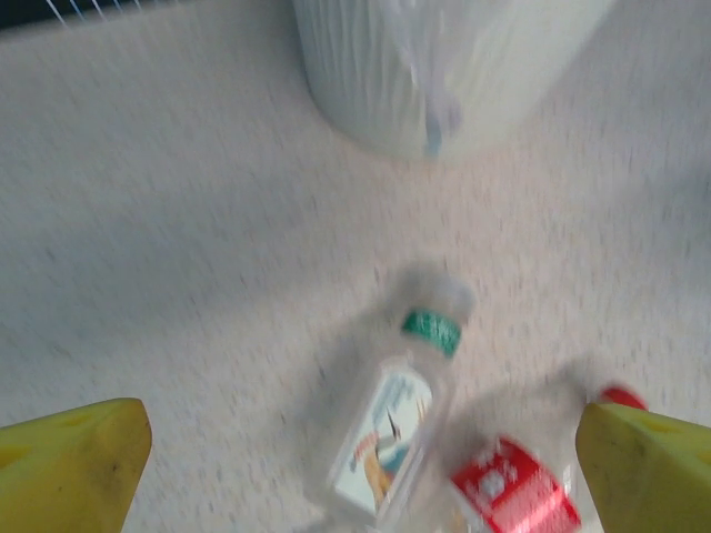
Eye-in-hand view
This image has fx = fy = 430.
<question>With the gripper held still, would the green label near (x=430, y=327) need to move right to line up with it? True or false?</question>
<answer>false</answer>
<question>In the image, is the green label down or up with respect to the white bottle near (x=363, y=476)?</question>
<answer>up</answer>
